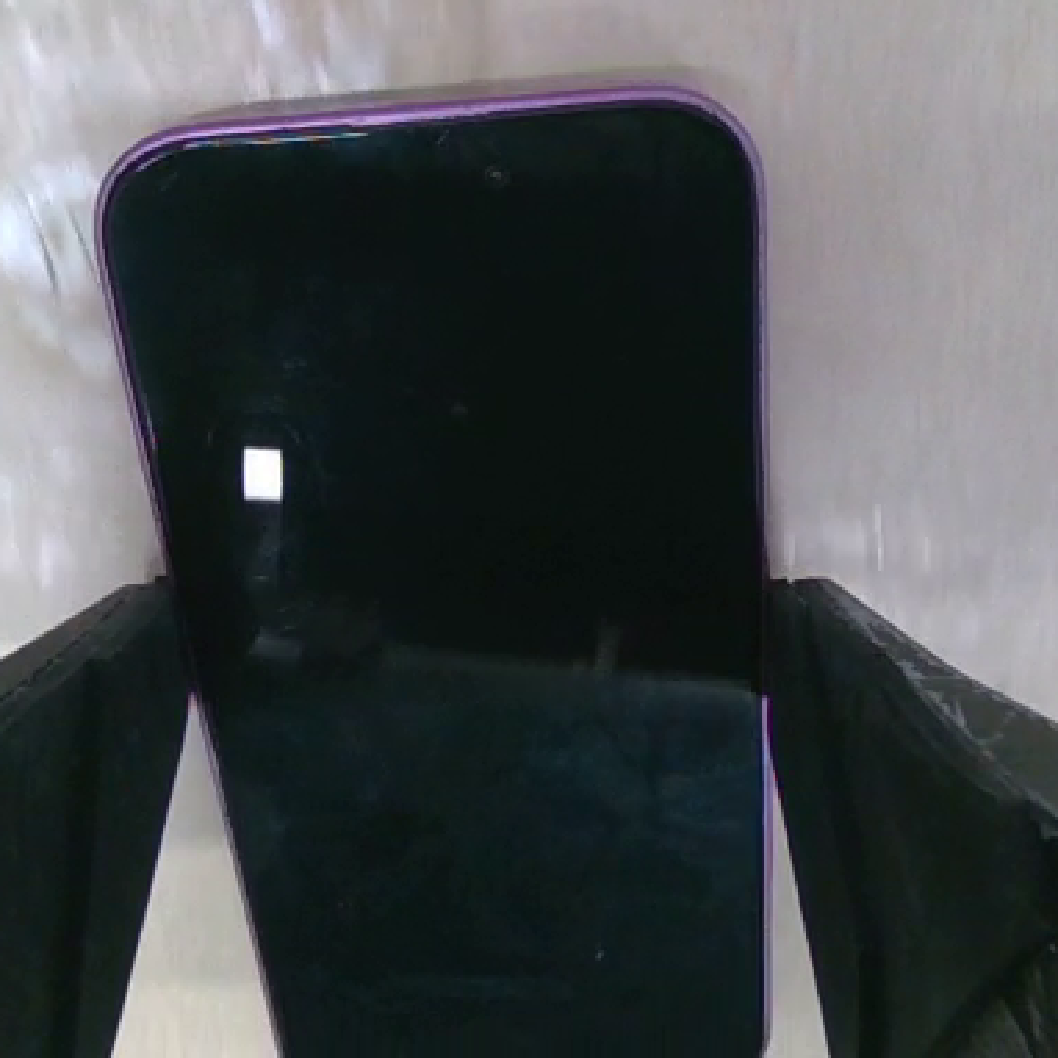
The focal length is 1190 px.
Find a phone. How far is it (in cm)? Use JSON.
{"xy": [436, 283], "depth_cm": 12.9}
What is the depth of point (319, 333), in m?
0.13
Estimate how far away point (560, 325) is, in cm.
13.1
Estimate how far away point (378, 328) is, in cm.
13.0
